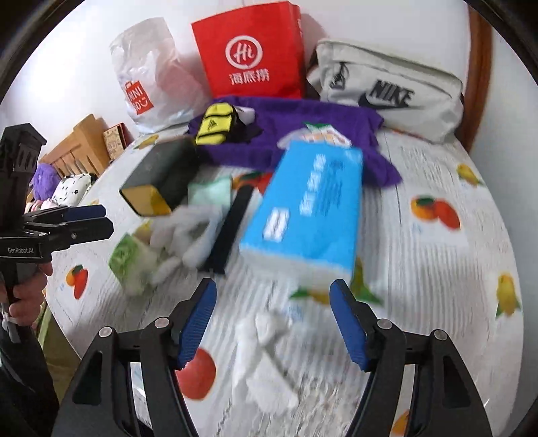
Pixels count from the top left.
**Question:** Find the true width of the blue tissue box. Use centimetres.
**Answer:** approx. 8.4 centimeters

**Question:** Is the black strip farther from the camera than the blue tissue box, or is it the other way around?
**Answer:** the black strip

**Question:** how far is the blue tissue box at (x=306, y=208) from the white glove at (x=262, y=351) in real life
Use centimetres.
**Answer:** approx. 12.5 centimeters

